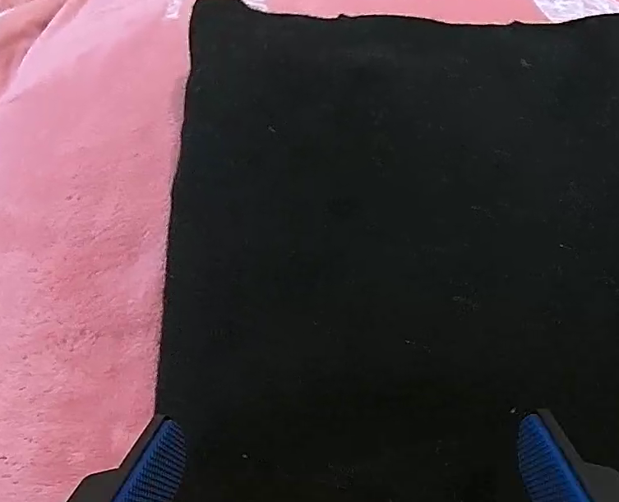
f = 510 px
Question: Point (70,193) or the black garment seen at (419,312): which one is nearer the camera?
A. point (70,193) B. the black garment seen at (419,312)
Answer: B. the black garment seen at (419,312)

Question: From where the camera stands, is point (526,445) or point (411,344) closer?
A. point (526,445) B. point (411,344)
Answer: A. point (526,445)

Question: Is point (556,245) less than 7.7cm from the camera?
A. No B. Yes
Answer: A. No

Question: What's the additional depth of point (560,59) compared with point (390,420)?
A. 6.4cm B. 4.2cm
Answer: A. 6.4cm

Question: Check: point (600,293) nearer than 9cm to camera?
A. No B. Yes
Answer: A. No

